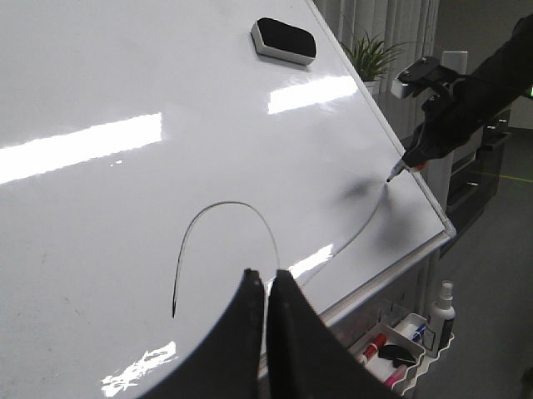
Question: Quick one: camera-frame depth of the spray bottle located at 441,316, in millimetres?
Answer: From the lens, the spray bottle located at 441,316 is about 682 millimetres away.

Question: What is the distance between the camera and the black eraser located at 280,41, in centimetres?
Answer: Relative to the camera, the black eraser located at 280,41 sits at a depth of 65.3 centimetres.

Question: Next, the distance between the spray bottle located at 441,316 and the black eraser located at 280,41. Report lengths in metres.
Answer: The direct distance between the spray bottle located at 441,316 and the black eraser located at 280,41 works out to 0.520 metres.

